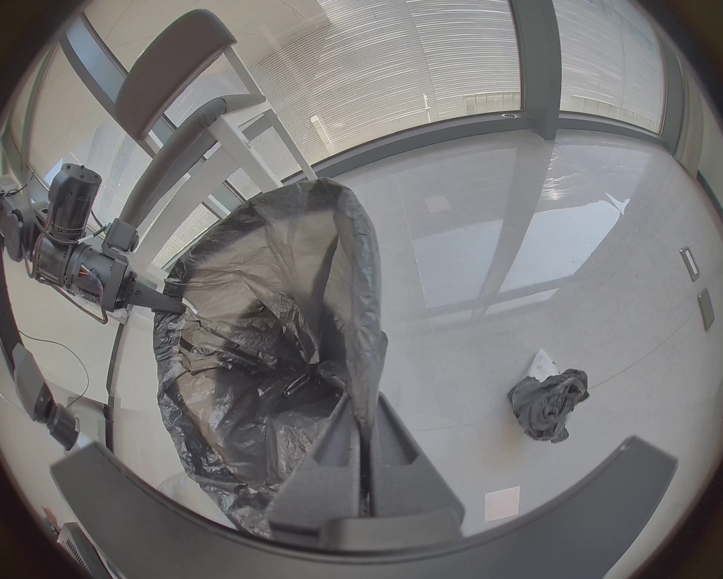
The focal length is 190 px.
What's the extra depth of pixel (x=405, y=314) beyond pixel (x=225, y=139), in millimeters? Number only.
234
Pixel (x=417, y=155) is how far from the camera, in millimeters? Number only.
652
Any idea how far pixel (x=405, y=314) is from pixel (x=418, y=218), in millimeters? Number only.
275
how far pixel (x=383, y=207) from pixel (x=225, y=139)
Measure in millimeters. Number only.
477
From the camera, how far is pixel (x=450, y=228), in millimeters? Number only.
454
